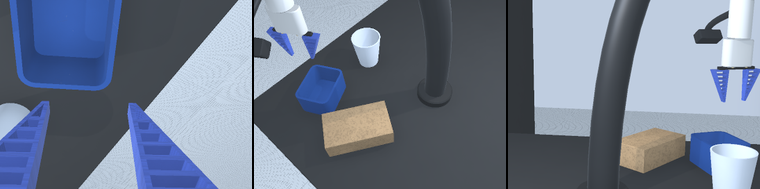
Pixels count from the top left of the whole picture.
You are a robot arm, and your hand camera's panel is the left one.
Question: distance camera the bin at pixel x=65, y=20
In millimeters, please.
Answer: The depth is 256 millimeters.

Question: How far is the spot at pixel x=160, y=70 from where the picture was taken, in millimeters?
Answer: The spot at pixel x=160, y=70 sits about 313 millimeters away.

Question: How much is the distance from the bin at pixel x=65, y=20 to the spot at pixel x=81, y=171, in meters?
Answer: ~0.259 meters

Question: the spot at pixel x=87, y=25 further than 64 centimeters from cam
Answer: nope

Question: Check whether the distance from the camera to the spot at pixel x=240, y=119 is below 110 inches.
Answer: yep

